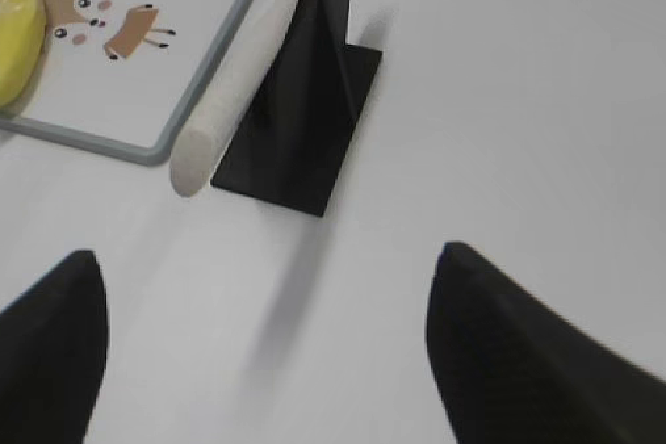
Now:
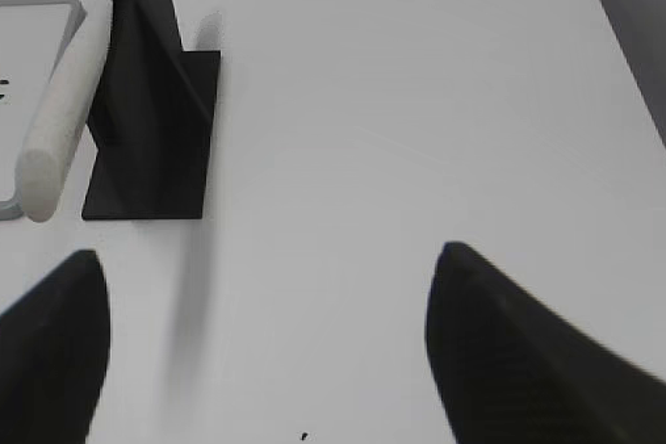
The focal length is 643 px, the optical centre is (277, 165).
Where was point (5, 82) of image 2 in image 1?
[172, 32]
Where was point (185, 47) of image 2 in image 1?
[349, 41]
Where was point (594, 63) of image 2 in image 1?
out of view
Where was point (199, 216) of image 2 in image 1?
[320, 213]
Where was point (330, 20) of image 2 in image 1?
[505, 46]
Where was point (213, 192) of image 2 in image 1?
[340, 194]
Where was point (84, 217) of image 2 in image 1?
[213, 183]
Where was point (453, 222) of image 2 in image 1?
[584, 300]
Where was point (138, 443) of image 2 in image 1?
[212, 418]
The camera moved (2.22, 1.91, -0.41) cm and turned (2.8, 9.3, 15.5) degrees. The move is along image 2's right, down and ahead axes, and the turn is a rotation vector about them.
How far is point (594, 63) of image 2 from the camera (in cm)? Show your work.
In image 1: out of view, so can't triangulate
Depth by eye: about 47.6 cm
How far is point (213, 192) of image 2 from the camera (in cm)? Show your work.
In image 1: (340, 194)
Lens distortion: small
Without the rotation = (340, 194) rotated by (-2.8, -9.3, -15.5) degrees = (246, 221)
Disparity in x = 246 - 213 = 33 px
Pixels from centre = 246 - 277 = -31 px
Depth = (focal length * move right - pixels from centre * move ahead) / disparity = (643 * 2.22 - (-31) * (-0.41)) / 33 = (1427.46 - 12.71) / 33 = 1414.75 / 33 = 42.9 cm
